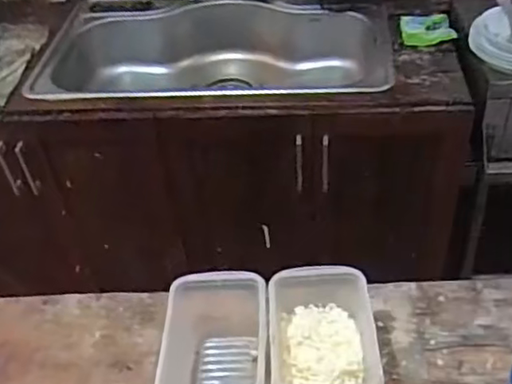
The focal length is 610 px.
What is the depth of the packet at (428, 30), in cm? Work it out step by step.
Edges: (400, 36), (456, 33)
Physical size ≈ 13.1 cm
Size in pixels = √((456 − 400)² + (36 − 33)²) = 56 px
Distance = focal length × physical size / size in pixels = 610 × 13.1 / 56 = 142.7 cm
